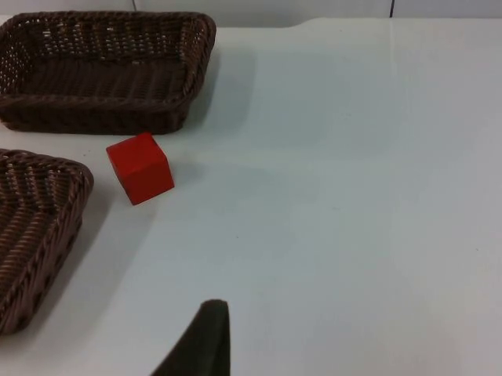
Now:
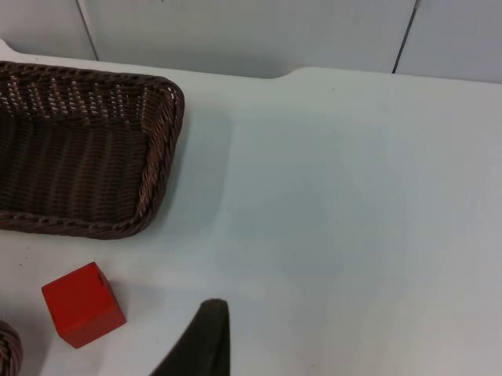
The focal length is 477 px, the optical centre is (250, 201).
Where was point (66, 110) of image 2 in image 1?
[119, 50]
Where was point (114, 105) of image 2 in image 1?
[158, 41]
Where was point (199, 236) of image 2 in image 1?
[232, 130]
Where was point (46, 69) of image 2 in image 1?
[105, 13]
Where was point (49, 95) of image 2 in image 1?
[106, 37]
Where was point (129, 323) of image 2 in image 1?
[177, 187]
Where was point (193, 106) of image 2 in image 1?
[222, 51]
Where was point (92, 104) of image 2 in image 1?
[140, 42]
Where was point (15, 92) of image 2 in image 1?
[79, 37]
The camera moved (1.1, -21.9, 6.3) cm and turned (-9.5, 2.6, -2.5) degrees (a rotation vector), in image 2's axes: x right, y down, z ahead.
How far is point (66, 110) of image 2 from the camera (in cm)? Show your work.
Same point in image 1: (119, 50)
Lens distortion: small
Corrected for the turn = (119, 50) rotated by (9.5, -2.6, 2.5) degrees = (94, -52)
Disparity in y = -52 - 110 = -162 px
Pixels from centre = -52 - 201 = -253 px
Depth = (focal length × move down - pixels from centre × move ahead) / disparity = (477 × (-21.9) - (-253) × 6.3) / (-162) = (-10446.3 - (-1593.9)) / (-162) = -8852.4 / (-162) = 54.6 cm
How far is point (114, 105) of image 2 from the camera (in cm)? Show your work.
Same point in image 1: (158, 41)
Lens distortion: small
Corrected for the turn = (158, 41) rotated by (9.5, -2.6, 2.5) degrees = (137, -60)
Disparity in y = -60 - 105 = -165 px
Pixels from centre = -60 - 201 = -261 px
Depth = (focal length × move down - pixels from centre × move ahead) / disparity = (477 × (-21.9) - (-261) × 6.3) / (-165) = (-10446.3 - (-1644.3)) / (-165) = -8802 / (-165) = 53.3 cm
